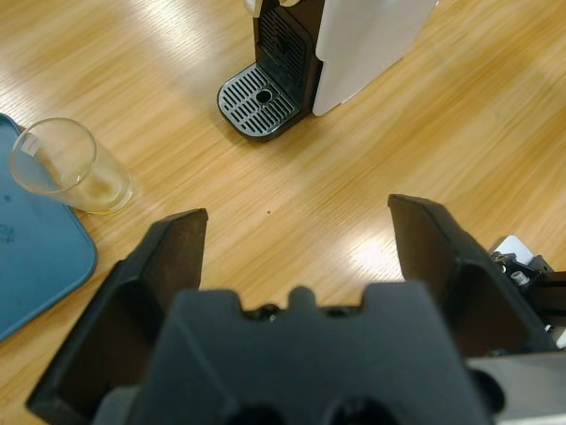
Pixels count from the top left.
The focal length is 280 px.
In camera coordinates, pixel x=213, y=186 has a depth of 337 millimetres.
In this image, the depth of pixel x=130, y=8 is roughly 393 millimetres.
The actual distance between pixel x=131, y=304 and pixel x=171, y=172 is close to 287 millimetres.
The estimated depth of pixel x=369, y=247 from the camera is 329 millimetres.
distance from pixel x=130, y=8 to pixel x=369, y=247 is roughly 445 millimetres
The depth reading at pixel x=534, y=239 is 344 millimetres.
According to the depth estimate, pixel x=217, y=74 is 376 millimetres from the camera.
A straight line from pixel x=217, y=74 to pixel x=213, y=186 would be 152 millimetres long.
